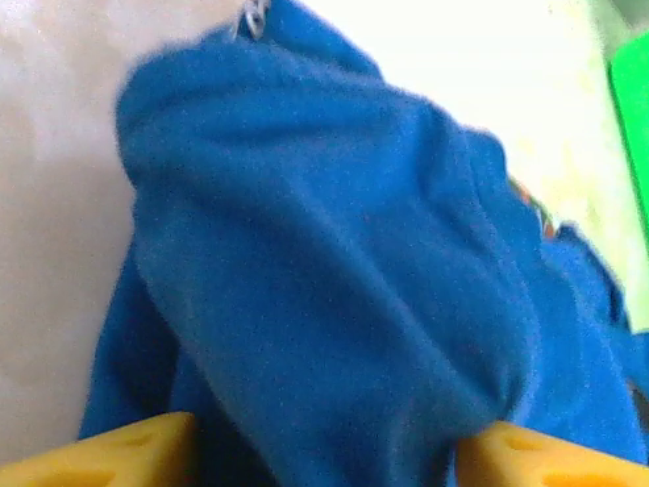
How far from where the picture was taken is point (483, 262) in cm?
9.0

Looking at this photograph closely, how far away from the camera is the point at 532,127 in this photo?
0.930 ft

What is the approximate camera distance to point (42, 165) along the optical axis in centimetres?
9.5

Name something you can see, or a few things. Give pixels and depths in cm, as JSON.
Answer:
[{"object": "t-shirt", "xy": [332, 275], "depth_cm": 7.7}]

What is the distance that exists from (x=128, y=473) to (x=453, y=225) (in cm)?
6.5

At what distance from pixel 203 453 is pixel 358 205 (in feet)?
0.16

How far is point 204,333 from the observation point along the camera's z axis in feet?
0.25

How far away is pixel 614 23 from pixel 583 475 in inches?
20.78

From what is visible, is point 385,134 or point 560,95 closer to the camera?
point 385,134

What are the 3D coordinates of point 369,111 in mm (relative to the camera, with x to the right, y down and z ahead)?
(8, -24, 95)

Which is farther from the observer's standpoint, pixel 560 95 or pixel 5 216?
pixel 560 95

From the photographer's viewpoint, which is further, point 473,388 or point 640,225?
point 640,225

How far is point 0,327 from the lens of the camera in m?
0.09

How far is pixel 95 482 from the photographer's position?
7.0 centimetres

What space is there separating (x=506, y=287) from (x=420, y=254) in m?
0.02

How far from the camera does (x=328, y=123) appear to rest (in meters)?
0.09

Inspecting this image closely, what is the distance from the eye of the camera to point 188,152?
0.08 metres

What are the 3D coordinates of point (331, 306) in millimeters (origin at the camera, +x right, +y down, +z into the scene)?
(1, 9, 77)
